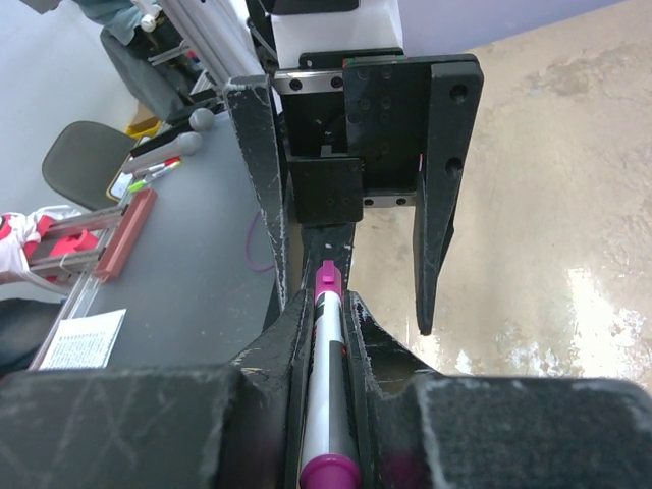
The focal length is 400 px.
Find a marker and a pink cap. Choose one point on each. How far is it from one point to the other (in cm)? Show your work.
Marker: at (329, 455), depth: about 7.7 cm
Pink cap: at (329, 277), depth: about 15.8 cm
Difference across the image: about 2.9 cm
Depth difference = 15.8 - 7.7 = 8.1 cm
Distance = sqrt(difference across the image^2 + depth difference^2) = sqrt(2.9^2 + 8.1^2) = 8.6 cm
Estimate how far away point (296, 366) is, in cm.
8.1
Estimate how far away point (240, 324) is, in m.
0.550
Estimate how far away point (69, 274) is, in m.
0.843
